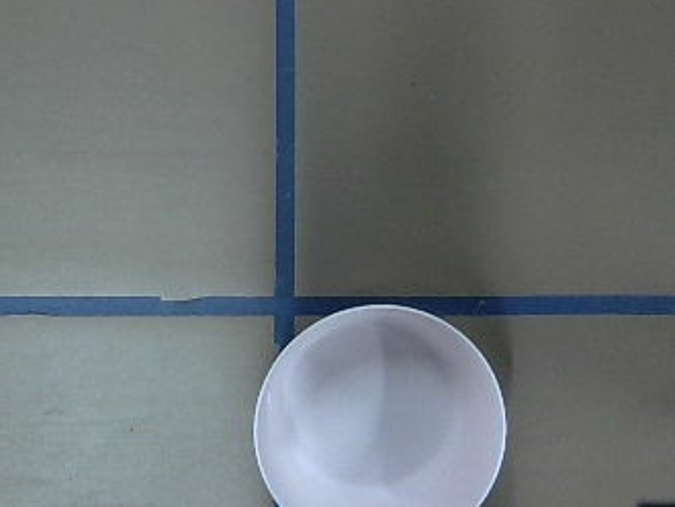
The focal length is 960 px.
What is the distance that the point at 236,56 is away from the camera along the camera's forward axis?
1.577 ft

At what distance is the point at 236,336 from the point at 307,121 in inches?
4.62

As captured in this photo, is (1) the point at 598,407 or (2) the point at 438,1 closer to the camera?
(2) the point at 438,1

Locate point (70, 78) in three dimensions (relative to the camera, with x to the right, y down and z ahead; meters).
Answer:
(-0.136, -0.089, 0.476)

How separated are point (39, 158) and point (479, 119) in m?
0.23

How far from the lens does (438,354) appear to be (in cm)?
49.3

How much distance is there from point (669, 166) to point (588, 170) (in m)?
0.04

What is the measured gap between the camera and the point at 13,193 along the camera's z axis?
0.48 m

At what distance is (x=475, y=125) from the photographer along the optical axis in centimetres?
49.4

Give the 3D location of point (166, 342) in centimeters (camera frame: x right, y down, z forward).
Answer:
(-8.9, 4.6, 49.8)

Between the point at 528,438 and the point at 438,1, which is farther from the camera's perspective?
the point at 528,438

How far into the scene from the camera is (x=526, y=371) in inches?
20.18

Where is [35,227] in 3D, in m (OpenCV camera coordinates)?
(-0.155, -0.013, 0.485)

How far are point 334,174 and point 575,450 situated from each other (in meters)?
0.19

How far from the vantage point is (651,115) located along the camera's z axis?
19.67 inches

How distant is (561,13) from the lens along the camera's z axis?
1.606 feet

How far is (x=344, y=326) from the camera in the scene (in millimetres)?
493

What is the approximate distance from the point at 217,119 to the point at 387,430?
183mm

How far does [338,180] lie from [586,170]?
128 mm

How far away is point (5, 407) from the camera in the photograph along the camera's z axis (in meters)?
0.50
